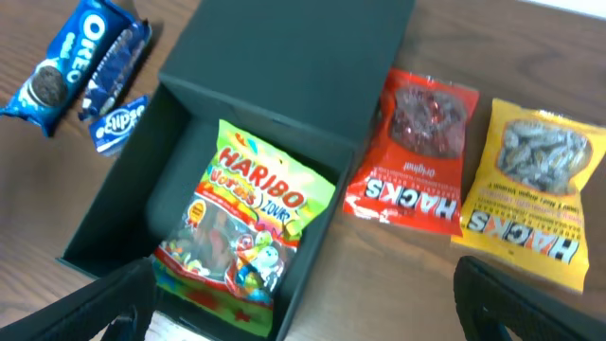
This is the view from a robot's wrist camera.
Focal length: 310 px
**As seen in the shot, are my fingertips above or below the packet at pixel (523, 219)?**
below

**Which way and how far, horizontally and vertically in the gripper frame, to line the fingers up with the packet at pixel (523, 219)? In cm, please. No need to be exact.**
right by 21 cm, down by 9 cm

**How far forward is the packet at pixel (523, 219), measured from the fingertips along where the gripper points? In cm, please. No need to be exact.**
17 cm

